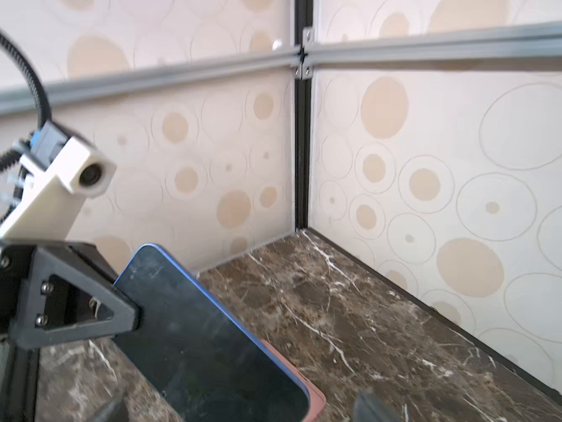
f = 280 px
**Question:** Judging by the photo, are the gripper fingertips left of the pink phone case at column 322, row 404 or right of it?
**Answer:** Left

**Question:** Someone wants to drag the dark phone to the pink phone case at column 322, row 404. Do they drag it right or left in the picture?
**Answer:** Right

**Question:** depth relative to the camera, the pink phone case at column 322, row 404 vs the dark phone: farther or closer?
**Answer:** Farther

